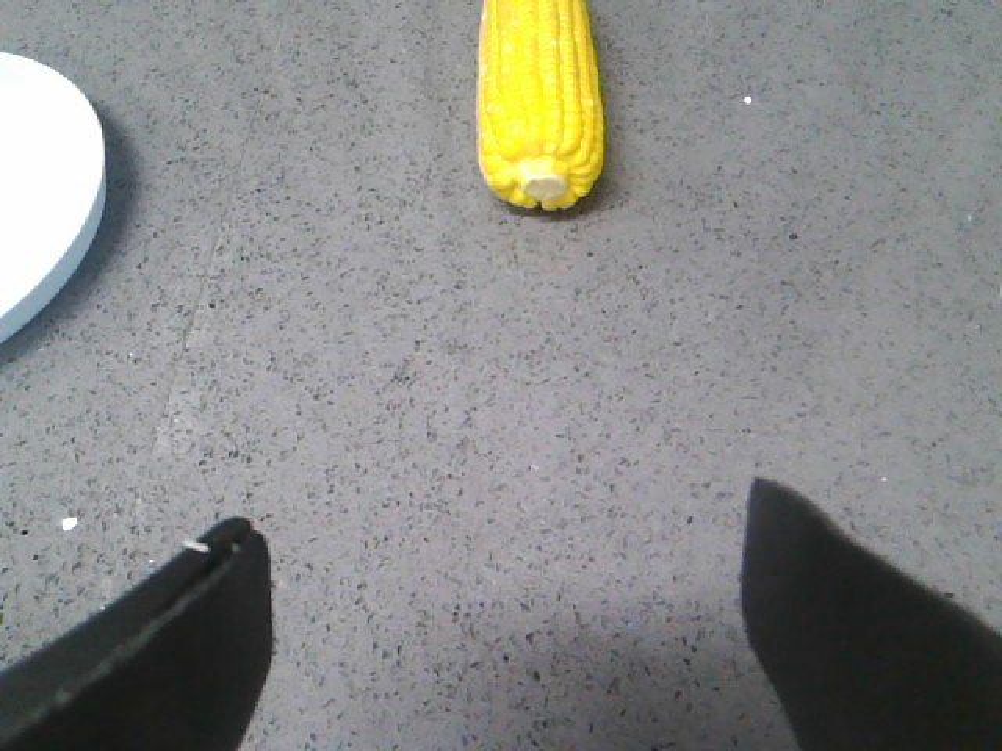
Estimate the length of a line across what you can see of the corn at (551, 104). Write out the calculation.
Physical size: about 4.9 cm
Edge pixels: (478, 104), (601, 104)
Apparent size = 601 - 478 = 123 px
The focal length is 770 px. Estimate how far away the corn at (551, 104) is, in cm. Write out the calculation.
Distance = focal length * physical size / apparent size = 770 * 4.9 / 123 = 30.7 cm
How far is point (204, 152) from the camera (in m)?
0.346
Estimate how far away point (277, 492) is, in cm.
26.3
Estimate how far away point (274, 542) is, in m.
0.254
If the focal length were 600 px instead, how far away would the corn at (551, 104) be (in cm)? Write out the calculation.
Distance = focal length * physical size / apparent size = 600 * 4.9 / 123 = 23.9 cm
